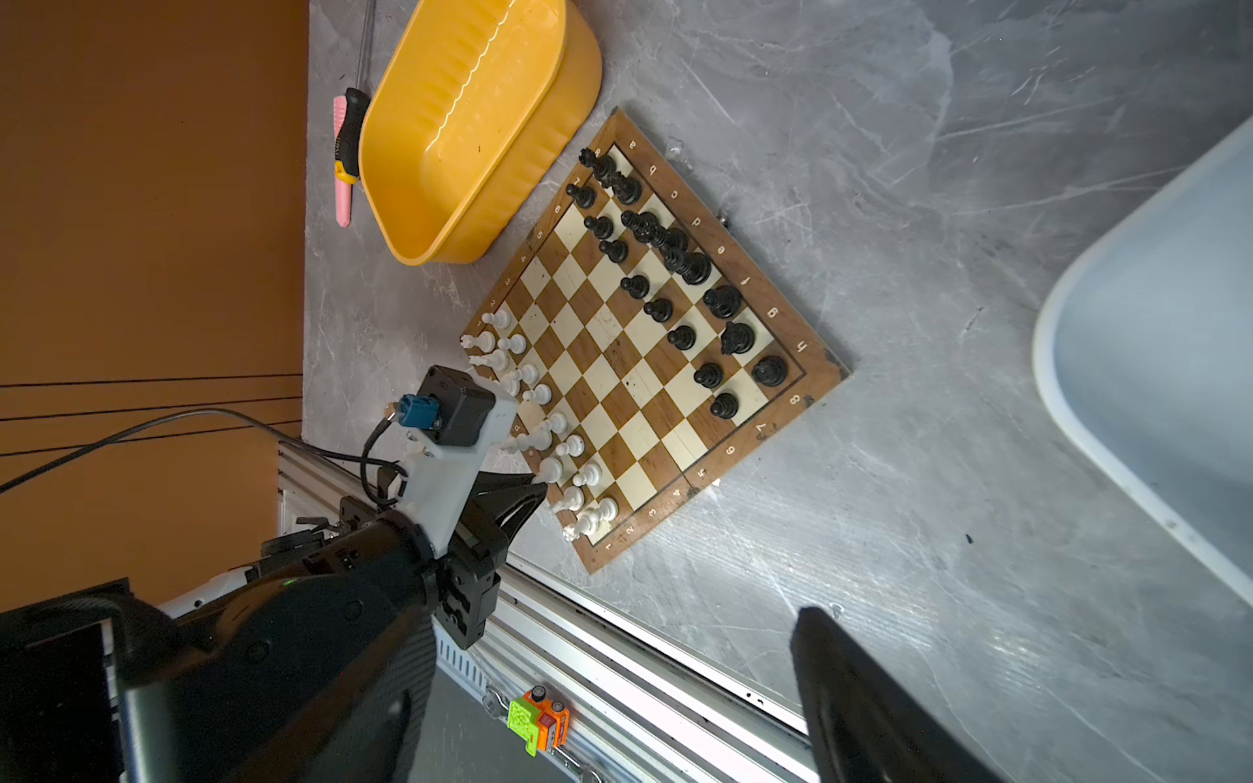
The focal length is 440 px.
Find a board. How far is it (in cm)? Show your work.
Location: (602, 354)
Endpoints: (523, 244), (722, 475)
Size in the image = √((722 − 523)² + (475 − 244)²) = 305 px
Real size ≈ 23.9 cm
Depth = focal length × real size ÷ size in the image = 440 × 23.9 ÷ 305 = 34.5 cm
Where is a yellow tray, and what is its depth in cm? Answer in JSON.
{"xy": [489, 88], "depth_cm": 40.8}
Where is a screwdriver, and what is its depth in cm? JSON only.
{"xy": [354, 96], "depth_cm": 51.0}
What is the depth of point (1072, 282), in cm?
16.1
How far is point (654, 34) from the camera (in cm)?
32.0
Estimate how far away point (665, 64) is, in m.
0.32
